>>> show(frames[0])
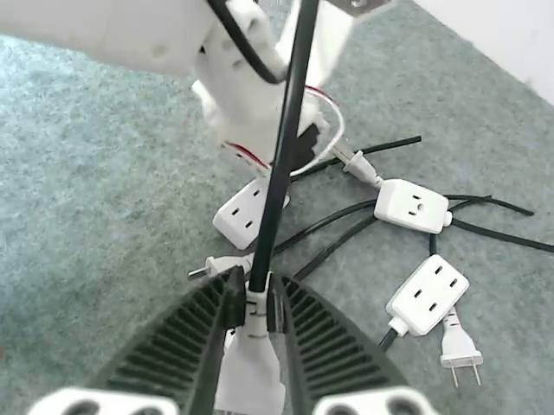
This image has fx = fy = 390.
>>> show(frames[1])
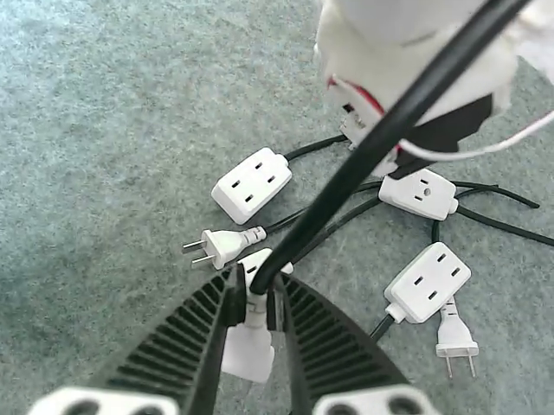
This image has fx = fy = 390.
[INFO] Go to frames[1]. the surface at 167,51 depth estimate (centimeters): 29.5
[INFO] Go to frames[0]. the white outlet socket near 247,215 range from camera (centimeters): 25.2
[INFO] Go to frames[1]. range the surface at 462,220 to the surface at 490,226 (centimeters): 2.3
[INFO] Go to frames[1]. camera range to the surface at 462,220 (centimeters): 29.2
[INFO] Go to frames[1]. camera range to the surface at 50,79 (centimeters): 26.6
